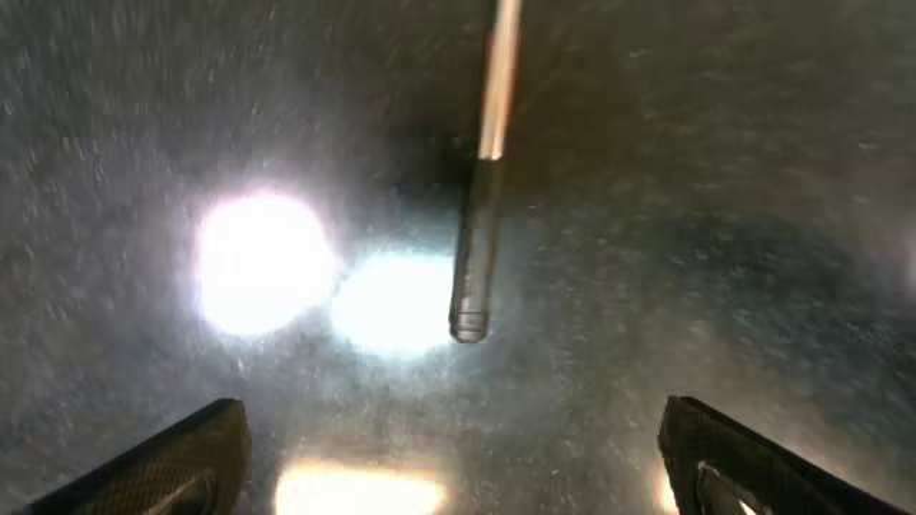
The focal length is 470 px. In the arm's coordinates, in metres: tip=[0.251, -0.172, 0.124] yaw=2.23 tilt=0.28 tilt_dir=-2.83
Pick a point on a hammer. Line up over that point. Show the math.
Hammer: at (480, 215)
Where the gripper would land: (434, 268)
Error right in the picture ≈ 0.020 m
Error up in the picture ≈ 0.024 m
Picture right, in the arm's axes = (cos(yaw), sin(yaw)) = (cos(2.23), sin(2.23)) = (-0.612, 0.790)
Picture up, in the arm's axes = (-sin(yaw), cos(yaw)) = (-0.790, -0.612)
Move = error right × picture right + error up × picture up = 0.020 × (-0.612, 0.790) + 0.024 × (-0.790, -0.612) = (-0.031, 0.001) m
New position = tip + move = (0.251, -0.172) + (-0.031, 0.001) = (0.220, -0.171) m
Distance to move = √((-0.031)² + 0.001²) = 0.031 m
Lined up before the move (within 0.02 m)? 0.031 ≥ 0.02, so no
